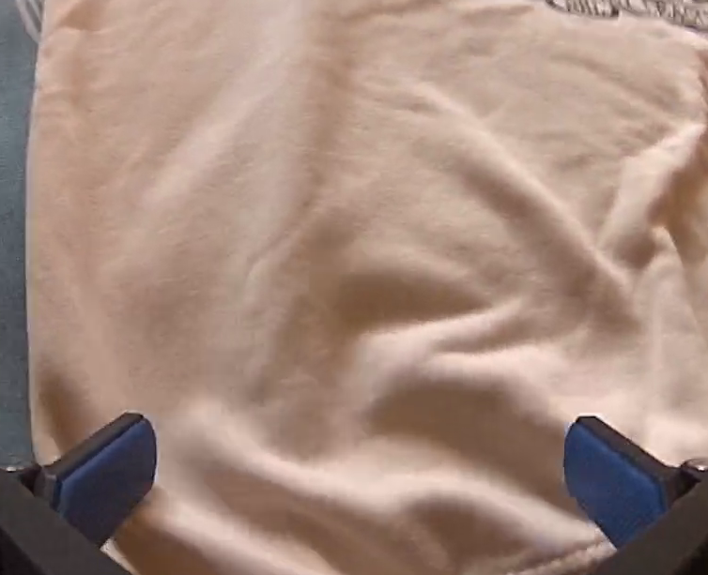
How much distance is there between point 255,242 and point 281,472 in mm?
60

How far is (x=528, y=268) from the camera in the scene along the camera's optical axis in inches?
7.90

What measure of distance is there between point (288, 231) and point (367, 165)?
3.6 centimetres

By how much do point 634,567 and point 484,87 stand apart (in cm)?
19.1

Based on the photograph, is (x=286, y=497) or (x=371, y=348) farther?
(x=371, y=348)

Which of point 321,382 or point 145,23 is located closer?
point 321,382

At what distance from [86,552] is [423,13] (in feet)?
0.727

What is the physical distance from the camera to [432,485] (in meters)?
0.166

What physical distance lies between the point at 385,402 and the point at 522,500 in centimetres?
4.3

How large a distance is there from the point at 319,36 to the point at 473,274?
0.092 metres

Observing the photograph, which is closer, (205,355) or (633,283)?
(205,355)

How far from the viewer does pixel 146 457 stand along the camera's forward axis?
126 millimetres

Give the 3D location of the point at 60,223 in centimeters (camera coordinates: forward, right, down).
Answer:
(16.6, -7.4, -1.6)

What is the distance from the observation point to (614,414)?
18.2cm

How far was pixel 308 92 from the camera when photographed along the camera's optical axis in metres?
0.205

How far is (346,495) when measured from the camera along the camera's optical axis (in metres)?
0.155

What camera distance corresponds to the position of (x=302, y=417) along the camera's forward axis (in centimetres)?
16.2

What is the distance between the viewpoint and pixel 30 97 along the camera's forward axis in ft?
0.636

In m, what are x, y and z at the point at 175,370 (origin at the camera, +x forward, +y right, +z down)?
(0.160, -0.042, 0.020)

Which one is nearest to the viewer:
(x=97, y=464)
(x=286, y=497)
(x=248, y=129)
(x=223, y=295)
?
(x=97, y=464)

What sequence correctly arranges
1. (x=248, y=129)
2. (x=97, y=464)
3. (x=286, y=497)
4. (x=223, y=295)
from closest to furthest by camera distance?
(x=97, y=464), (x=286, y=497), (x=223, y=295), (x=248, y=129)

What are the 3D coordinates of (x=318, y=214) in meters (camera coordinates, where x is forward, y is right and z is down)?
(0.189, -0.010, -0.020)

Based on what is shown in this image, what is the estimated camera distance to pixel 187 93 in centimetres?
20.2
